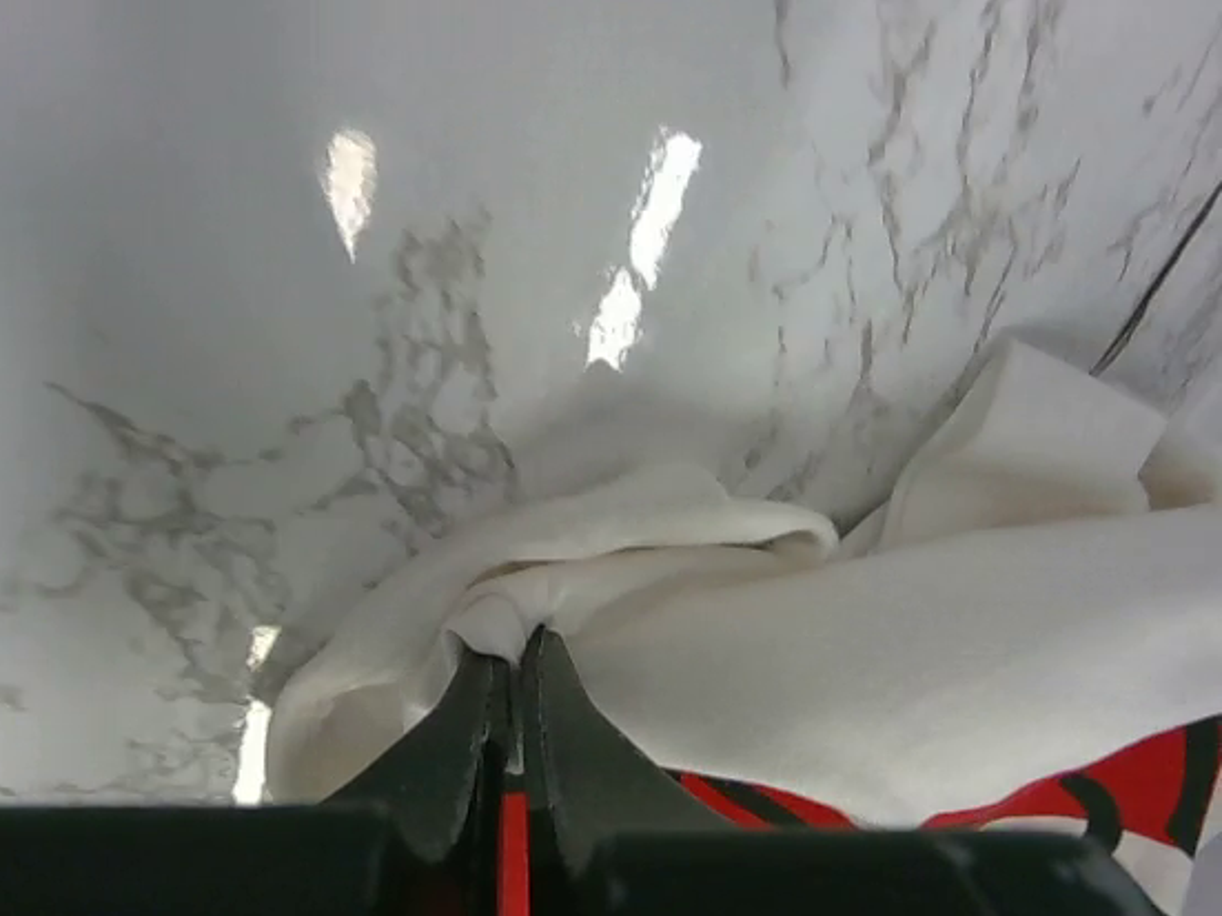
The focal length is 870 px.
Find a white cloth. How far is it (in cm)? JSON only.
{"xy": [1016, 624], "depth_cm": 15.3}
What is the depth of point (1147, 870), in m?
0.201
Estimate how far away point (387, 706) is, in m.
0.151
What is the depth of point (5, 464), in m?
0.107
